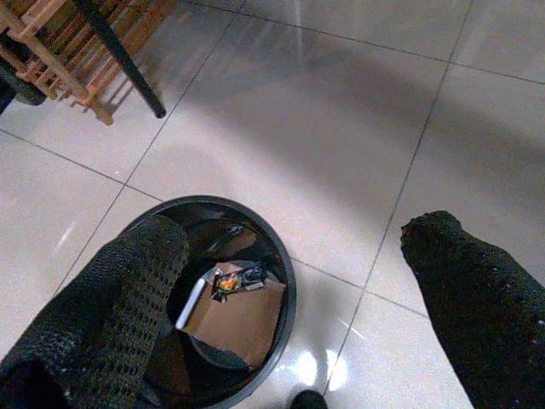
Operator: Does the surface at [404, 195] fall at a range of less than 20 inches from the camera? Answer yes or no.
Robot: No
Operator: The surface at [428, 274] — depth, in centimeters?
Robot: That's 9.0 centimeters.
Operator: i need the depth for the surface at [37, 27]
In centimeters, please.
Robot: Close to 58.2 centimeters.
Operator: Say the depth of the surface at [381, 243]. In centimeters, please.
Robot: Around 62.7 centimeters.
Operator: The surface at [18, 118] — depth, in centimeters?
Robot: The camera is 86.2 centimeters from the surface at [18, 118].
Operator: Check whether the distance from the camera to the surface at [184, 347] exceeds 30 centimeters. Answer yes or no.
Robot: Yes
